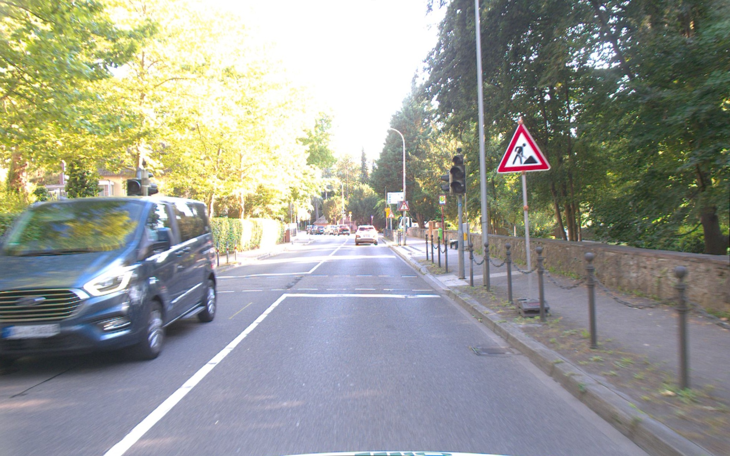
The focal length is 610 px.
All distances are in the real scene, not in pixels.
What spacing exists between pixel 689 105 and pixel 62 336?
11.5 metres

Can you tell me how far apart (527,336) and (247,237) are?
32.8m

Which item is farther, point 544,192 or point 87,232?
point 544,192

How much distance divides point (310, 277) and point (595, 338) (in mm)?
12235

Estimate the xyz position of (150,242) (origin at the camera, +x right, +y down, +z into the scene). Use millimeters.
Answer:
(-2801, 224, 7788)

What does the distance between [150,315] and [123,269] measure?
24.3 inches

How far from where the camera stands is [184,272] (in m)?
8.80

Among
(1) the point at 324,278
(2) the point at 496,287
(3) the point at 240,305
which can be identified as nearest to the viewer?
(3) the point at 240,305

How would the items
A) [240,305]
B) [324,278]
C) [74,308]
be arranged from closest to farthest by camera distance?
1. [74,308]
2. [240,305]
3. [324,278]

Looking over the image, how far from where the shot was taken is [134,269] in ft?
24.3

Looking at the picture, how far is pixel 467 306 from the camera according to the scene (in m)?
12.0

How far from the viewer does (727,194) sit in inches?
456

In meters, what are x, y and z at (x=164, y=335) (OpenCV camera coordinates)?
(-2.57, 1.31, 7.62)

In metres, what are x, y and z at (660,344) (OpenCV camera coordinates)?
(3.38, 1.33, 7.17)

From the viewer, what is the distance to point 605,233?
57.2 ft

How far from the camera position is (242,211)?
5077 centimetres

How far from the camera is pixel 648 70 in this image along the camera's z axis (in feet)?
45.1

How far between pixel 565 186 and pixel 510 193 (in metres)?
2.83

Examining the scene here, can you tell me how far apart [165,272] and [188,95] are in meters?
25.2

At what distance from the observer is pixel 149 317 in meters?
7.40

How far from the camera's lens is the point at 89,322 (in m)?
6.94

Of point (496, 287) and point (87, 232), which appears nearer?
point (87, 232)

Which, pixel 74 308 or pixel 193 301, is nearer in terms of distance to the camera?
pixel 74 308
